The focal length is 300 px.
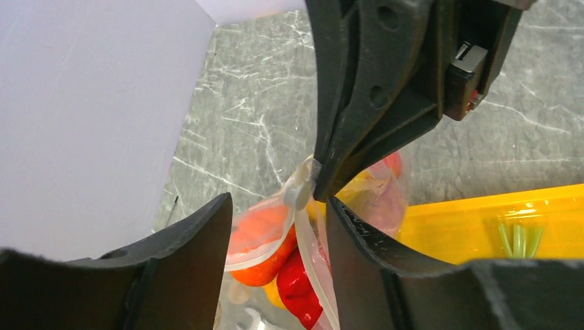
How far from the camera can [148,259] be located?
0.224 ft

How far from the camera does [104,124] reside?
1.611 ft

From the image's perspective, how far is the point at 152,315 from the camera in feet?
0.212

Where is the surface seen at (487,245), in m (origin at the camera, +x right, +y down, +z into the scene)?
(0.224, 0.089, 0.336)

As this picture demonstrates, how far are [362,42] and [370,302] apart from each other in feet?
0.269

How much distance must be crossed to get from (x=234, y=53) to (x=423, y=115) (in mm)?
559

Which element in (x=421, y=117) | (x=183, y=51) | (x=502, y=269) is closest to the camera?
(x=502, y=269)

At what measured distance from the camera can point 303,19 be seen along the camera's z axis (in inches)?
22.89

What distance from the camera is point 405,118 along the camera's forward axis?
0.469 ft

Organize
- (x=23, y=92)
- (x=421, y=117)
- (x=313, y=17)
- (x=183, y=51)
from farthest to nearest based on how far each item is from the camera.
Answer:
(x=183, y=51) → (x=23, y=92) → (x=421, y=117) → (x=313, y=17)

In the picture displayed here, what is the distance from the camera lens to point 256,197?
0.492 metres

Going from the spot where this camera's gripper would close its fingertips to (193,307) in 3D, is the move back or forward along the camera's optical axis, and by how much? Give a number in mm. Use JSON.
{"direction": "back", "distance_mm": 58}

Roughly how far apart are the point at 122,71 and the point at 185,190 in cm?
23.8

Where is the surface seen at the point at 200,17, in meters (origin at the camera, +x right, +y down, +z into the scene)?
(-0.203, -0.335, 0.662)

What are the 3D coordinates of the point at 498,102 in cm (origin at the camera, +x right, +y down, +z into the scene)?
(27.0, -8.4, 38.3)

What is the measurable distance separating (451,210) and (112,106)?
531 mm

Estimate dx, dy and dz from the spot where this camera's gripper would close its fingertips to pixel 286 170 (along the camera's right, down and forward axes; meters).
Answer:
(-0.001, -0.011, 0.336)

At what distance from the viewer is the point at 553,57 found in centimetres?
37.3

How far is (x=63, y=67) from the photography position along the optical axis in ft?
1.421

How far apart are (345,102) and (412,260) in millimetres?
77

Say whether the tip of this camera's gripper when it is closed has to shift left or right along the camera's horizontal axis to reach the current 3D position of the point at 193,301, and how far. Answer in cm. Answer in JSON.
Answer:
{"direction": "left", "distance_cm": 2.4}

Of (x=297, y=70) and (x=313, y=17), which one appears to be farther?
(x=297, y=70)

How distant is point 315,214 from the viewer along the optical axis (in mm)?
171

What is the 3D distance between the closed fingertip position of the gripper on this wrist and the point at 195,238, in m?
0.063

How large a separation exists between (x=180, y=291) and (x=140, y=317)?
0.064ft

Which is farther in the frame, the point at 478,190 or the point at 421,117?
the point at 478,190

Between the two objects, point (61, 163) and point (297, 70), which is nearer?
point (61, 163)
